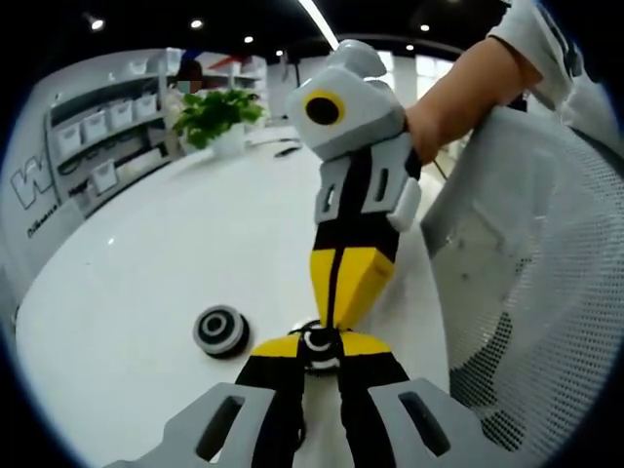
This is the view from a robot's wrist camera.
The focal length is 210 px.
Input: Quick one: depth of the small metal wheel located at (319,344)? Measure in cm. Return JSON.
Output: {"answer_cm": 12.2}
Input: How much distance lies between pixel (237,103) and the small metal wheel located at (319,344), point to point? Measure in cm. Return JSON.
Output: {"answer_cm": 78.6}
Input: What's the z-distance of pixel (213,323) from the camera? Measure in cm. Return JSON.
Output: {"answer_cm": 13.5}
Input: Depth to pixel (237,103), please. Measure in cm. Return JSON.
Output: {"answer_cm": 59.3}
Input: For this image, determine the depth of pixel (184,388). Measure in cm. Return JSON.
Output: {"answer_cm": 10.3}
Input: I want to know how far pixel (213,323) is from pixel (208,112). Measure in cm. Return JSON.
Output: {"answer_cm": 74.4}
